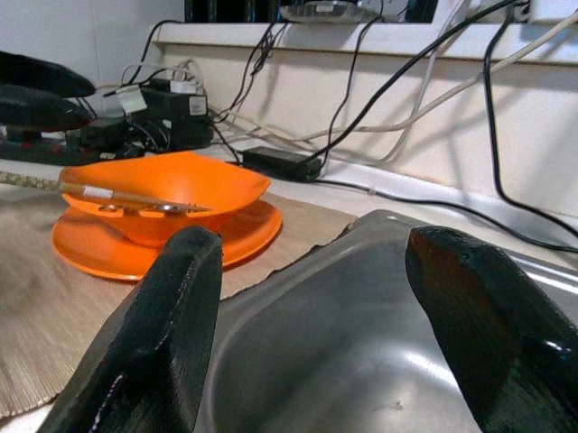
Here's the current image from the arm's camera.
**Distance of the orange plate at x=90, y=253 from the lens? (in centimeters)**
about 32.8 centimeters

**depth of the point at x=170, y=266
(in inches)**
about 2.9 inches

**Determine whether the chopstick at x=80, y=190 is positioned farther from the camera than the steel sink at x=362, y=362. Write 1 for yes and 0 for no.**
0

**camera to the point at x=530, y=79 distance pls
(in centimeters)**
about 40.6 centimeters

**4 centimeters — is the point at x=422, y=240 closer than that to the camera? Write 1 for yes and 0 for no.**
0

